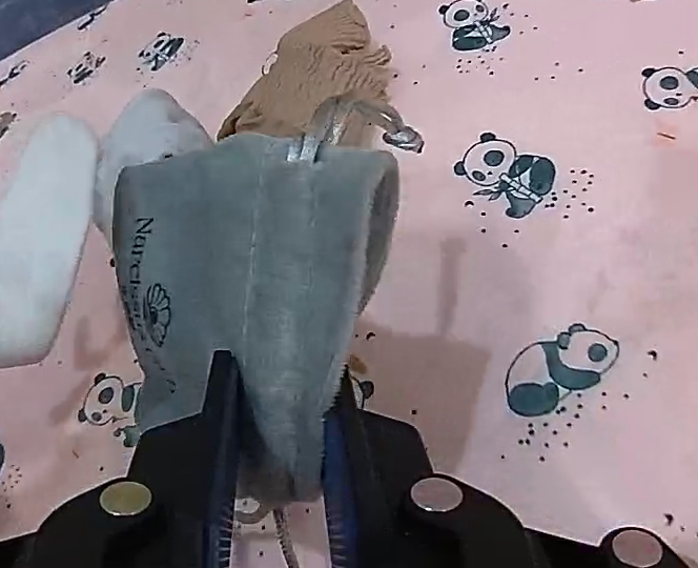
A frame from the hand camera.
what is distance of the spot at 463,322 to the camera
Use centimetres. Close to 18.7 centimetres.
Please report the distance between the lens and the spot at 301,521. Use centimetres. About 17.3 centimetres from the camera.
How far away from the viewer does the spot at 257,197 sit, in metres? The spot at 257,197 sits about 0.117 metres away.
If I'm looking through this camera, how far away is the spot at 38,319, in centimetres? Roughly 12.5 centimetres from the viewpoint.
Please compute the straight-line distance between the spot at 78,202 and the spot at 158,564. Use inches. Roughly 3.5 inches.
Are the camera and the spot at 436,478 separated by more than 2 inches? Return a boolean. True
